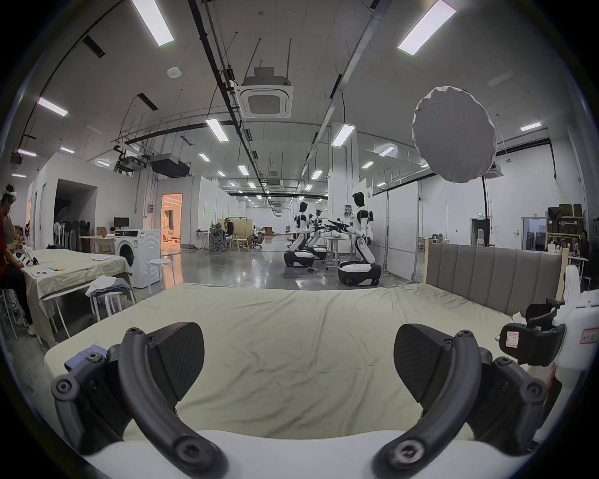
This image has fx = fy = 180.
**Question:** Quick one: depth of pixel (x=301, y=285)? Roughly is fine. Use a full sentence.
**Answer:** Pixel (x=301, y=285) lies at roughly 9 ft from the camera.

**Question:** What is the true 3D distance from pixel (x=199, y=163) to pixel (x=301, y=285)? Roughly is fine. Use a full sentence.
**Answer:** Pixel (x=301, y=285) lies at a distance from pixel (x=199, y=163) of about 29 ft.

**Question:** I'd like the distance from the camera to pixel (x=199, y=163). Roughly is fine. Use a full sentence.
**Answer:** Relative to the camera, pixel (x=199, y=163) sits at a depth of 26 ft.

**Question:** What's the range from the camera to pixel (x=438, y=275)? Roughly is fine. Use a full sentence.
**Answer:** In camera coordinates, pixel (x=438, y=275) has a depth of 4 ft.

**Question:** hey which is further back, pixel (x=173, y=206) or pixel (x=445, y=251)
Use a full sentence.
**Answer:** Of the pair pixel (x=173, y=206) and pixel (x=445, y=251), the one farther out is pixel (x=173, y=206).

**Question:** Depth estimate for pixel (x=255, y=123), please. Roughly is fine. Use a full sentence.
**Answer:** From where the picture was taken, pixel (x=255, y=123) is about 20 ft away.

